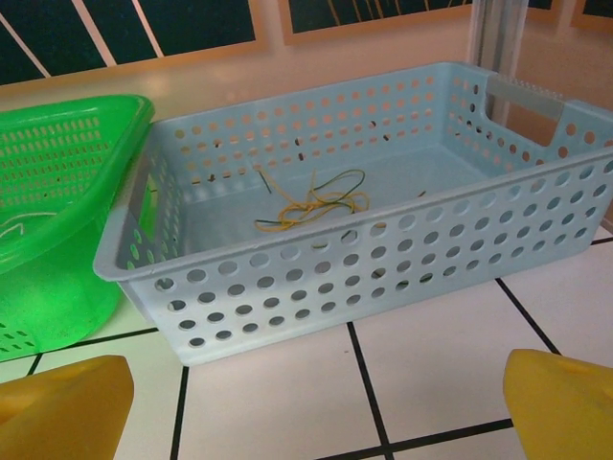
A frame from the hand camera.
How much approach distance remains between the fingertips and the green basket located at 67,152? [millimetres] 300
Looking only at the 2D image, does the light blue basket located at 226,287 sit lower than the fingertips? no
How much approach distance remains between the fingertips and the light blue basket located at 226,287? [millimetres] 83
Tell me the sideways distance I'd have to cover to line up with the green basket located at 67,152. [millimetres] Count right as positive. -240
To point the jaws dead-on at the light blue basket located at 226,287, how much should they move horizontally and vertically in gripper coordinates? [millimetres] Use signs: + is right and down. -41, 32
